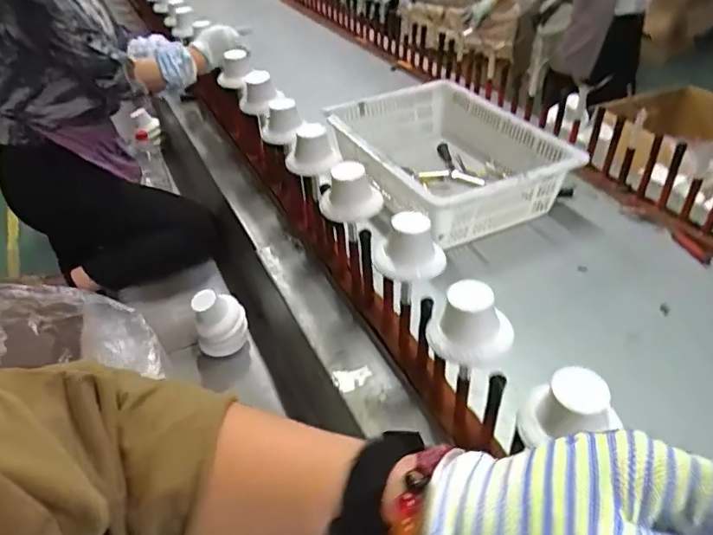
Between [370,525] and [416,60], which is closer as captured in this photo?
[370,525]

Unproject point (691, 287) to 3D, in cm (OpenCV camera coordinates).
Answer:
(60.3, 3.7, 99.7)

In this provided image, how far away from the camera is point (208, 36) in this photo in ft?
4.551

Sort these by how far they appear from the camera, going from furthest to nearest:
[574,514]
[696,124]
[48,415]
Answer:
[696,124], [48,415], [574,514]

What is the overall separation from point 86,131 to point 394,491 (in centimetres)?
133.7

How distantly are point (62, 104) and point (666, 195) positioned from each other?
1329 millimetres

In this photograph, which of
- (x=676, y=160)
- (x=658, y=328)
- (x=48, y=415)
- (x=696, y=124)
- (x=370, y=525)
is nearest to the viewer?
(x=370, y=525)

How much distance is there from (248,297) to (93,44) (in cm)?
62.6

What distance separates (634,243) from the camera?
3.703 feet

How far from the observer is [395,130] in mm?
1472

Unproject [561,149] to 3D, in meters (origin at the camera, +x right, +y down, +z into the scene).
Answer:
(0.434, -0.250, 1.177)

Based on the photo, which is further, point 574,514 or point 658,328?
point 658,328

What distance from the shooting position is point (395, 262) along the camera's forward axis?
28.47 inches

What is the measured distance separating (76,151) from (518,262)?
99.8 cm

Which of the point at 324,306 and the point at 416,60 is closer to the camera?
the point at 324,306

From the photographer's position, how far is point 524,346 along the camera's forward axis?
0.921m

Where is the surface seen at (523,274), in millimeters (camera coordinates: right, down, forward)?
(306, 14, 1021)

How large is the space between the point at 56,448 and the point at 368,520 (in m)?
0.158

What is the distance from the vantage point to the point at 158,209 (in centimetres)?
132.5

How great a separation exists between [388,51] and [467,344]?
1854 millimetres

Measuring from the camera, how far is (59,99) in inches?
49.37

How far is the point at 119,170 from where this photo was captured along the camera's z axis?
4.459ft

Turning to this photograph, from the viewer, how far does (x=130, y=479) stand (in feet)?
0.958
